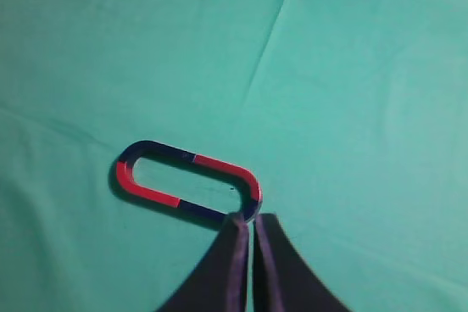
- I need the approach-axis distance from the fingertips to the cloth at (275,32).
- About 43.8 centimetres
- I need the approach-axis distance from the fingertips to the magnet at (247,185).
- About 31.2 centimetres
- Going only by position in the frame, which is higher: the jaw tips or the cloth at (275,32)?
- The cloth at (275,32)
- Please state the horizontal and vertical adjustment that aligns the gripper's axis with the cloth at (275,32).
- 4.4 centimetres to the right; 4.9 centimetres down
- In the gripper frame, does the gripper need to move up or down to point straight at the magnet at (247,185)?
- Down
